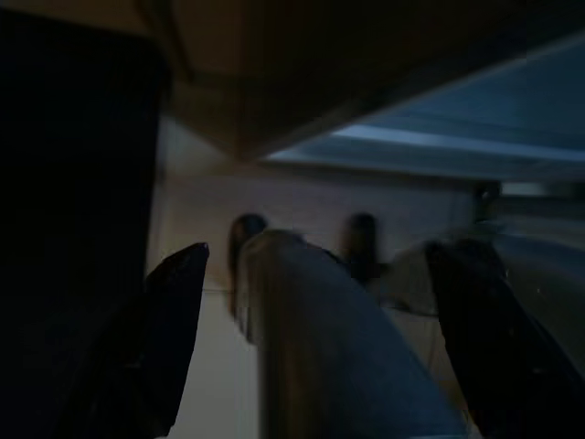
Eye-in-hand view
the surface at [391, 235] or the surface at [147, 418] nearer to camera
A: the surface at [391, 235]
B: the surface at [147, 418]
B: the surface at [147, 418]

the surface at [355, 247] or the surface at [175, 292] nearer to camera
A: the surface at [355, 247]
B: the surface at [175, 292]
B: the surface at [175, 292]

What's the camera's distance to the surface at [149, 245]?
A: 61.2 centimeters
B: 115.9 centimeters
A: 61.2 centimeters

What's the distance between the surface at [341, 228] and the surface at [175, 292]?
A: 14.9 centimeters
B: 59.9 centimeters
C: 29.9 centimeters
D: 120.0 centimeters
B: 59.9 centimeters

Please report the distance between the lens and the surface at [204, 182].
A: 62.3 centimeters
B: 34.5 centimeters
A: 62.3 centimeters

Next, the distance between the surface at [147, 418] and the surface at [391, 235].
A: 65.8 centimeters
B: 135.0 centimeters
A: 65.8 centimeters

What distance is there between the surface at [149, 245] and the surface at [204, 182]?
A: 6.9 centimeters
B: 13.7 centimeters
B: 13.7 centimeters

I'd like the distance from the camera to the surface at [341, 228].
A: 95.7 centimeters
B: 67.6 centimeters
B: 67.6 centimeters

